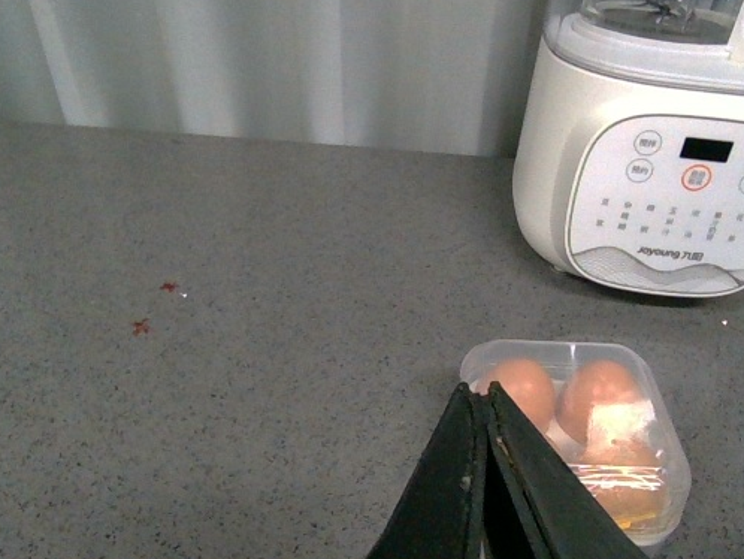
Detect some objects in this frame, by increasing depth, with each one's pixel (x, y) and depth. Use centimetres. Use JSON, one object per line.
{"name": "brown egg", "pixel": [626, 479], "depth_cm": 25.1}
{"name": "clear plastic container", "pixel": [611, 425], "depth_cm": 27.6}
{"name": "brown egg", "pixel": [596, 381], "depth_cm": 29.5}
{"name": "brown egg", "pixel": [528, 384], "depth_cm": 29.8}

